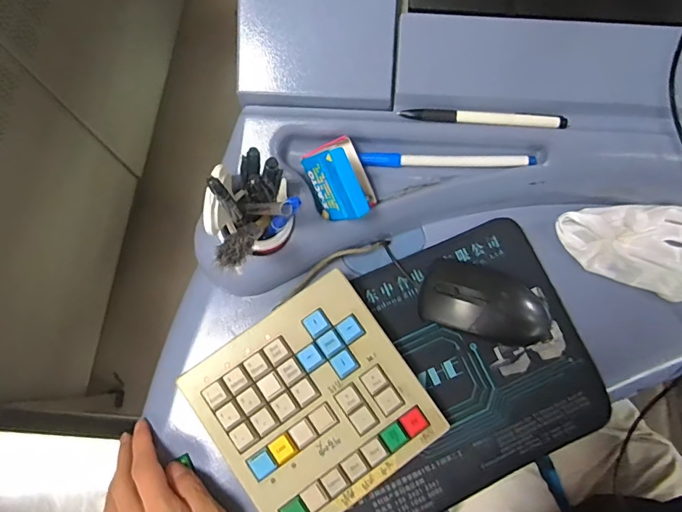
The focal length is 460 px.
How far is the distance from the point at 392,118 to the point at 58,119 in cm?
70.5

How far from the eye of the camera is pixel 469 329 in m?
0.375

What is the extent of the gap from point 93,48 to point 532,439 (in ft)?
3.210

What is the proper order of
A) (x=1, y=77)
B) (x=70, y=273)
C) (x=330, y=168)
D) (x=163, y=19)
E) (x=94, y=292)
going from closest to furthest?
1. (x=330, y=168)
2. (x=1, y=77)
3. (x=70, y=273)
4. (x=94, y=292)
5. (x=163, y=19)

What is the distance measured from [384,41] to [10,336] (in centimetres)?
76.5

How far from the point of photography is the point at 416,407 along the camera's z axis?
364 mm

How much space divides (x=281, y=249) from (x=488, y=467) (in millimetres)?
250

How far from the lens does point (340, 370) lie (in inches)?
14.38

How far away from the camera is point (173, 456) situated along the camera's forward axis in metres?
0.383

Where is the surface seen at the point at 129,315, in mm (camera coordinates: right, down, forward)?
(-511, 143, 1137)

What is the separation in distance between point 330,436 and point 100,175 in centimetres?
83.6

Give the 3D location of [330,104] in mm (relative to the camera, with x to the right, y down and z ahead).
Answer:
(-8, -124, 379)

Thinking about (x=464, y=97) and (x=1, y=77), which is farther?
(x=1, y=77)

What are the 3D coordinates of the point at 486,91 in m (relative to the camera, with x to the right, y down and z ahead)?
(0.118, -0.132, 0.370)

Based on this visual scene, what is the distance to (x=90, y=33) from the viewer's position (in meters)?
0.882

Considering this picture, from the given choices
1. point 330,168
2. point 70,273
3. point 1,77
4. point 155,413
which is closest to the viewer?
point 330,168

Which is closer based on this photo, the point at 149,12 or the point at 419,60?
the point at 419,60

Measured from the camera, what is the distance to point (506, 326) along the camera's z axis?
0.375 m

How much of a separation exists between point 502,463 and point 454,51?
33.6 centimetres

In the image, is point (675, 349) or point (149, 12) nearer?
point (675, 349)

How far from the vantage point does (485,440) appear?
38.0cm

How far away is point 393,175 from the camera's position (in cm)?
39.0

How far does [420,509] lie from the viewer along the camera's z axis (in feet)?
1.231
